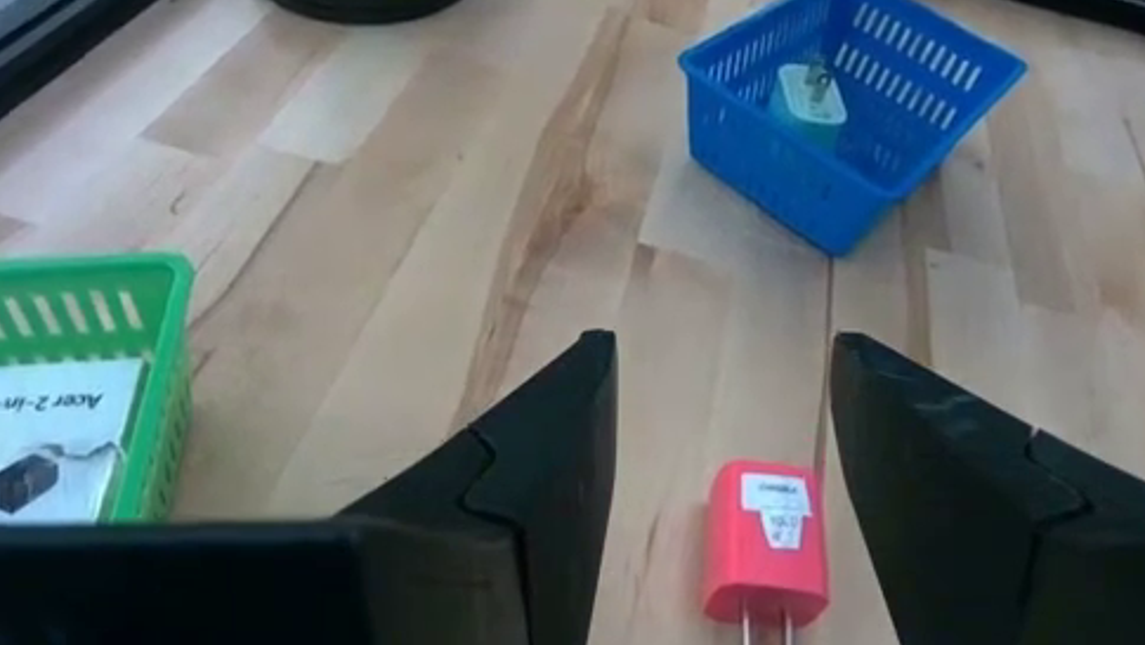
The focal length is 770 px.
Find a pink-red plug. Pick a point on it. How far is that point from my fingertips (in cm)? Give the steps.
Where the fingertips would meet: at (729, 366), depth ≈ 11.0 cm
Pink-red plug: at (763, 537), depth ≈ 21.6 cm
Ahead = object depth - fingertip depth = 21.6 - 11.0 = 10.6 cm
Right of the fingertips ≈ 2.0 cm
Down from the fingertips ≈ 6.7 cm
Total distance = sqrt(ahead^2 + right^2 + down^2) = sqrt(10.6^2 + 2.0^2 + 6.7^2) = 12.7 cm
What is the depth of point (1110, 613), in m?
0.051
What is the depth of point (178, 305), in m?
0.214
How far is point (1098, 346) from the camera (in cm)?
33.7
